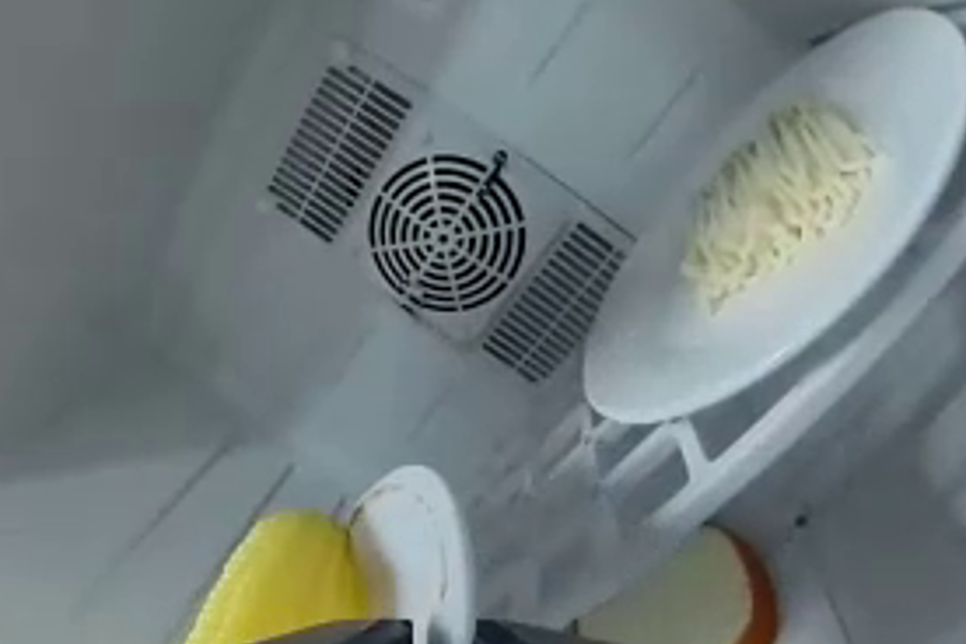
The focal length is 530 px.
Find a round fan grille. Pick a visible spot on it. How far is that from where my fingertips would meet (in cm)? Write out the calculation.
Where the fingertips would meet: at (395, 618), depth ≈ 10.7 cm
Round fan grille: at (453, 225), depth ≈ 24.8 cm
Forward = object depth − fingertip depth = 24.8 − 10.7 = 14.1 cm
Right of the fingertips ≈ 1.9 cm
Down from the fingertips ≈ -12.2 cm
Distance = √(forward² + right² + down²) = √(14.1² + 1.9² + (-12.2)²) = 18.7 cm
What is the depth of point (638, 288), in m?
0.185
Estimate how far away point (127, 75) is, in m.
0.173
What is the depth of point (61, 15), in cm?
12.8
